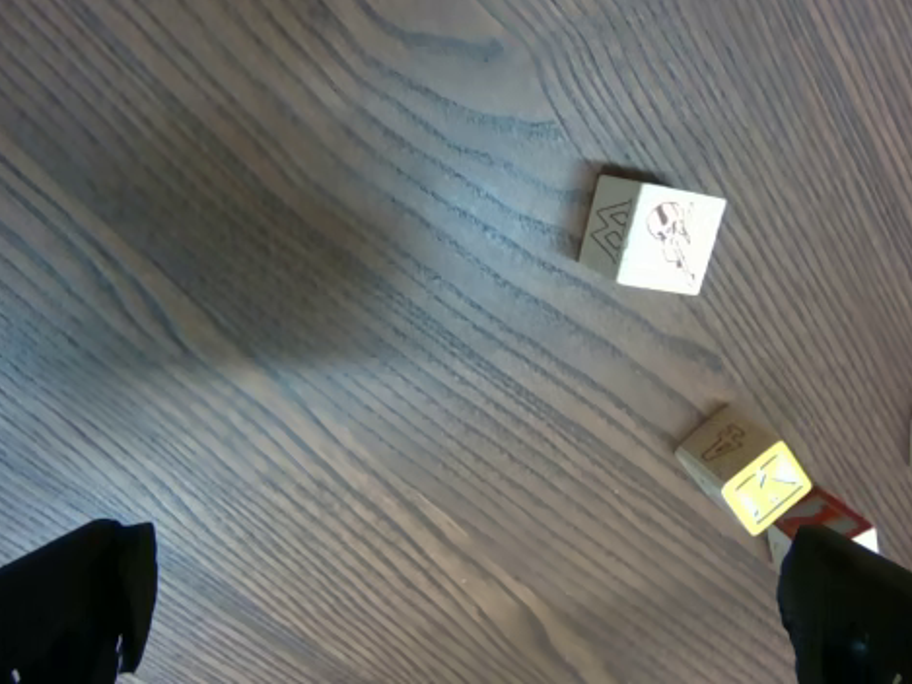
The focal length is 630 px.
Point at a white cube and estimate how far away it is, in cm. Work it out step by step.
Pixel: (650, 234)
Edges: (588, 224), (711, 250)
Apparent size = sqrt((711 - 588)**2 + (250 - 224)**2) = 126 px
Actual size ~ 3.8 cm
Distance = focal length * actual size / apparent size = 630 * 3.8 / 126 = 19.0 cm
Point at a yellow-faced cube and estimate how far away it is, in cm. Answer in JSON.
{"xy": [737, 459], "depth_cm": 22.8}
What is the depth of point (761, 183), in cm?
22.4
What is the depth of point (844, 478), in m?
0.281
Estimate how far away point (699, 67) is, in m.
0.205
